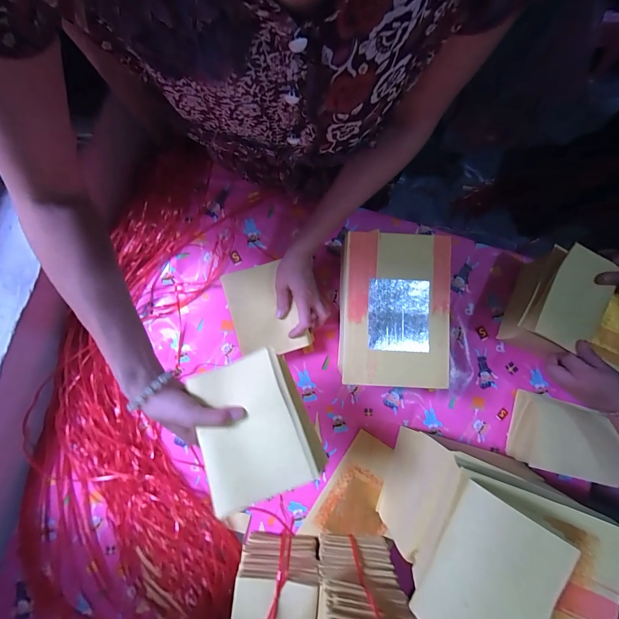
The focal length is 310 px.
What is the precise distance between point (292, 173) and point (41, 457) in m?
0.66

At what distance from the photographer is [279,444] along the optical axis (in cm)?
35.9

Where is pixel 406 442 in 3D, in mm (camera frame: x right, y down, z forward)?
(173, 238, 564)

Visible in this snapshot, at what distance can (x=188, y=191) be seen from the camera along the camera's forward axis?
603 mm

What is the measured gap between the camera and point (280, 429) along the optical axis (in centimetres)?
36.6

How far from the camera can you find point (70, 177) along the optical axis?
301mm

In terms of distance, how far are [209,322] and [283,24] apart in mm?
482

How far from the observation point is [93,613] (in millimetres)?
538

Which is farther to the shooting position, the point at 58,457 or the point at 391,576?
the point at 58,457

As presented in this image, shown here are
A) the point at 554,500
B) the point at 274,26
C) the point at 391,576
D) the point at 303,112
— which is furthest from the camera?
the point at 391,576

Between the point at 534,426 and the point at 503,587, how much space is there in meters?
0.29

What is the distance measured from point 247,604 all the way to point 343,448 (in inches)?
10.29

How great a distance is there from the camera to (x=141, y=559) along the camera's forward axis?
1.779ft

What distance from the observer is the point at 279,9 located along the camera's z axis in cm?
19.6

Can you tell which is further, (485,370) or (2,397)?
(485,370)

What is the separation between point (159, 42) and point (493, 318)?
0.63 meters

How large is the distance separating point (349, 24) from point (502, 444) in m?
0.67

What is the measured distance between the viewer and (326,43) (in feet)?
0.71

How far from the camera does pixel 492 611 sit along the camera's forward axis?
332 mm

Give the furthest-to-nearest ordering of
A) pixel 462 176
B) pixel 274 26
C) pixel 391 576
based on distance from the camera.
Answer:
pixel 462 176, pixel 391 576, pixel 274 26

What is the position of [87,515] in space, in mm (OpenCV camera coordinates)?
(-396, 369, 562)

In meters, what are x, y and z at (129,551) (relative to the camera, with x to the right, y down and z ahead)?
(-0.311, 0.418, 0.543)

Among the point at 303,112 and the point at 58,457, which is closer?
the point at 303,112
